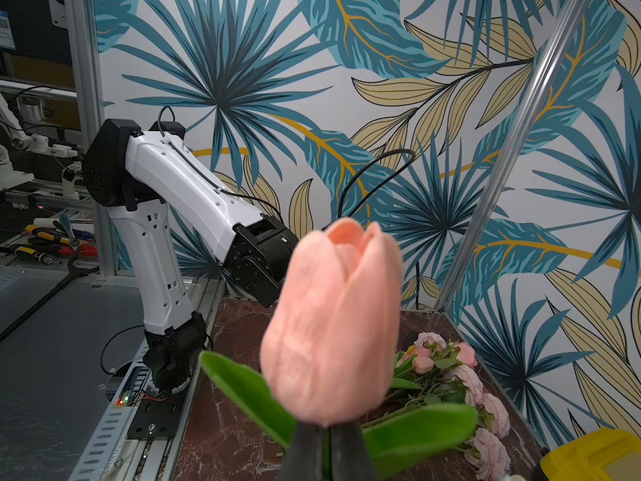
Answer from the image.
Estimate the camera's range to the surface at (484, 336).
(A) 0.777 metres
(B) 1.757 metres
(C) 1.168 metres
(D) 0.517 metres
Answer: A
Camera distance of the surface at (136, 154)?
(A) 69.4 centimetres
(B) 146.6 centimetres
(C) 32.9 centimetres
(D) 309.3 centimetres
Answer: C
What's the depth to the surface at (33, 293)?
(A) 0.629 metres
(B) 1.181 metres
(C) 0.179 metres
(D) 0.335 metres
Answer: A
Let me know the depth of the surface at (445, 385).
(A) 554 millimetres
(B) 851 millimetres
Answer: A
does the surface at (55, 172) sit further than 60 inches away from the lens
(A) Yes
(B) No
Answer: B
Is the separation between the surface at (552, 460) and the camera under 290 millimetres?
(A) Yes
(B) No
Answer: B
